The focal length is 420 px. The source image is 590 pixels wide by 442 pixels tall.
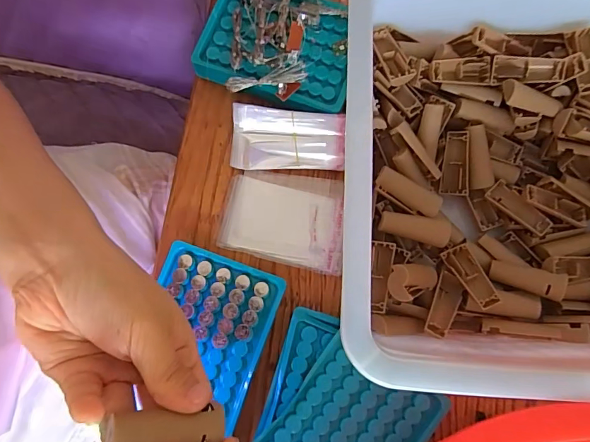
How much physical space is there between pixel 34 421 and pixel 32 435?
0.037 ft

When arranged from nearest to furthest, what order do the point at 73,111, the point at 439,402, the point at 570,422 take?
the point at 570,422 < the point at 439,402 < the point at 73,111

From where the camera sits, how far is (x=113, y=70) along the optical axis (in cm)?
47.5

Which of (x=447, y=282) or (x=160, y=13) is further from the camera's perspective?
(x=160, y=13)

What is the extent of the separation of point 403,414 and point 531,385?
109mm

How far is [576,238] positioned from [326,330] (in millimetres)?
205

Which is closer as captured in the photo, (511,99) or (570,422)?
(570,422)

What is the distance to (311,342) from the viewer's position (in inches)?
12.42

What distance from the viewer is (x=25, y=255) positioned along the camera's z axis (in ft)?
0.677

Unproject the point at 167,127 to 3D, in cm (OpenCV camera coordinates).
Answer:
(-14.6, -10.7, 48.2)

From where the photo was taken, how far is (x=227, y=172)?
360 millimetres

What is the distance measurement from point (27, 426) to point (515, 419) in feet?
1.060

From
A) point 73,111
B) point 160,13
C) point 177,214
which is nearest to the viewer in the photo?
point 177,214

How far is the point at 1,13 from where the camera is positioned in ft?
1.298

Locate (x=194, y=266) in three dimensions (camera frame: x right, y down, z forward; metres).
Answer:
(-0.079, 0.036, 0.330)

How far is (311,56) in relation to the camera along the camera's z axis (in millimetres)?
355

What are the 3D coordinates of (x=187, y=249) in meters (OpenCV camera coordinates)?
(-0.085, 0.023, 0.332)

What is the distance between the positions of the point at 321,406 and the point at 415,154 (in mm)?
194

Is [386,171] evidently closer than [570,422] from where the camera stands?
No

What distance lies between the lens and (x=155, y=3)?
38.0cm

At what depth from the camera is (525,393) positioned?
8.62 inches

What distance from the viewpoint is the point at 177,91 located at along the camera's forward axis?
0.505 m

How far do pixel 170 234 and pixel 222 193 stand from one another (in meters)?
0.055
